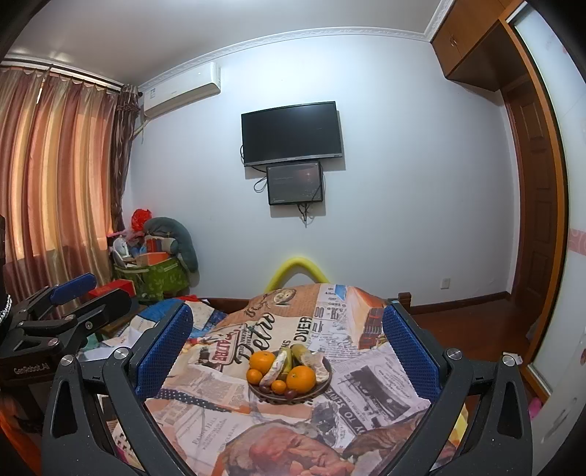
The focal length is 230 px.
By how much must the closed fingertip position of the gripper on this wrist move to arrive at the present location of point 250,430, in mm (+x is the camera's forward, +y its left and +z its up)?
(166, 65, -295)

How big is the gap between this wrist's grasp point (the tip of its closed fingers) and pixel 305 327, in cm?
60.7

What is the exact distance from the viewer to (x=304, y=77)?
1.448 m

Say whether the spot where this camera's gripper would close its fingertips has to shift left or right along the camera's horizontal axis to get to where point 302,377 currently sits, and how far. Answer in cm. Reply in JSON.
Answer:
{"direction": "right", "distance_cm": 3.0}

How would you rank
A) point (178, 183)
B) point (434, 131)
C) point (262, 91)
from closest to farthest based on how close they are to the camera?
point (434, 131) → point (262, 91) → point (178, 183)

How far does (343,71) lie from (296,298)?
1.703 meters

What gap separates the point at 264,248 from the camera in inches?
69.13

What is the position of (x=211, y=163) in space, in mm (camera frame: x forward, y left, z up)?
(1716, 611, 648)

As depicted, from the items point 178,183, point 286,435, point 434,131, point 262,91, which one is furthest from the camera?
point 178,183

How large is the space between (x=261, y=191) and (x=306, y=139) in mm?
511

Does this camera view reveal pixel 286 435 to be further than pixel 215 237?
No

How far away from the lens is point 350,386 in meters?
0.398

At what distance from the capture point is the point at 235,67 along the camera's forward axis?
4.984ft

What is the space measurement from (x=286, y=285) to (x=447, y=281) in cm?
135.8

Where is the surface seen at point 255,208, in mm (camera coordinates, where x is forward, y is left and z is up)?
(1715, 239, 263)

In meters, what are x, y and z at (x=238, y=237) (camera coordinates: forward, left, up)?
(1.778, 0.376, 0.043)

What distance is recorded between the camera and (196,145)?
1715mm

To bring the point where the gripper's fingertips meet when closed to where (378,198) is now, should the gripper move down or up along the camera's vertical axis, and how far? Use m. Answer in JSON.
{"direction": "up", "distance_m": 0.359}

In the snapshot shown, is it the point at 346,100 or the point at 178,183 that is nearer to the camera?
the point at 346,100

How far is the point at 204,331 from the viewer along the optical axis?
1.022 meters

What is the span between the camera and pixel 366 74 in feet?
4.427

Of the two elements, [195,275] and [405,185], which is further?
[195,275]

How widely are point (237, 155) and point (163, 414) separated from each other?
1.710 metres

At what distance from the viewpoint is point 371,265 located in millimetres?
1627

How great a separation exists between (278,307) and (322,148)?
3.769 feet

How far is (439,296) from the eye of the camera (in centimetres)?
156.3

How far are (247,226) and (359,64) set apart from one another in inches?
64.43
